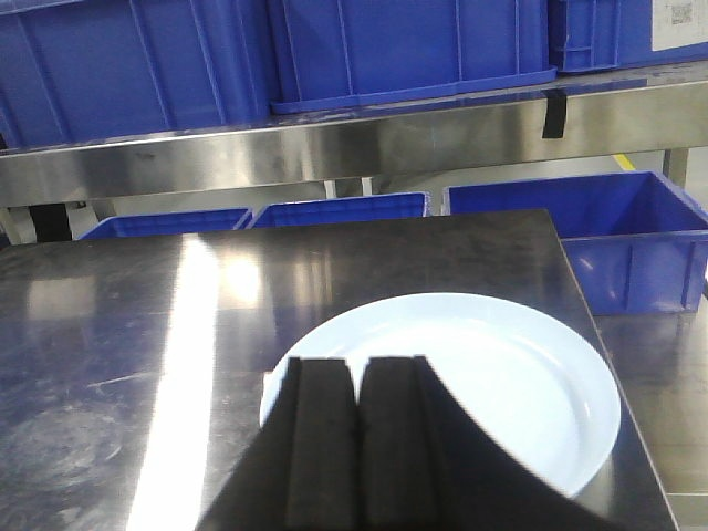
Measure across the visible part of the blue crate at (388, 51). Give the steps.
Real size ≈ 32.7 cm
Opposite edges: (278, 56), (546, 44)
Size in pixels = √((546 - 278)² + (56 - 44)²) = 268 px
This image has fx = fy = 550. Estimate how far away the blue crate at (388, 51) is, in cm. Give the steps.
Distance = focal length × real size / size in pixels = 550 × 32.7 / 268 = 67.1 cm
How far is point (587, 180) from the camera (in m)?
1.15
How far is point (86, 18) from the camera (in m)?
0.58
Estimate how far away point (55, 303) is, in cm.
49.2
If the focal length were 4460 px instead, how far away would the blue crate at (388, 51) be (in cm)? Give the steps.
Distance = focal length × real size / size in pixels = 4460 × 32.7 / 268 = 544.2 cm
